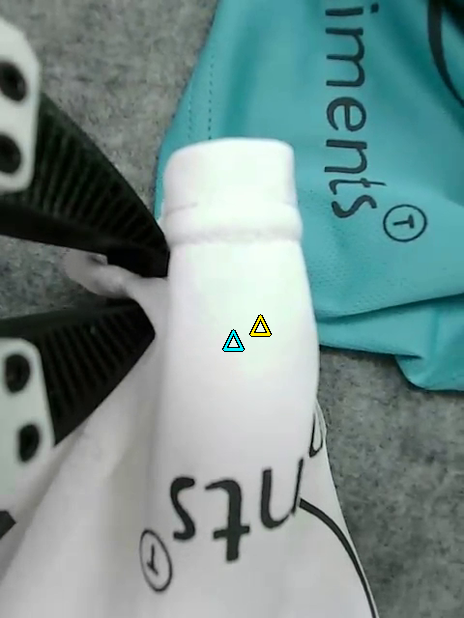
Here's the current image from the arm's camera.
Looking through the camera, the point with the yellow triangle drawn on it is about 10 cm away.
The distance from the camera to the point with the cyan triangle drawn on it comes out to 10 cm.
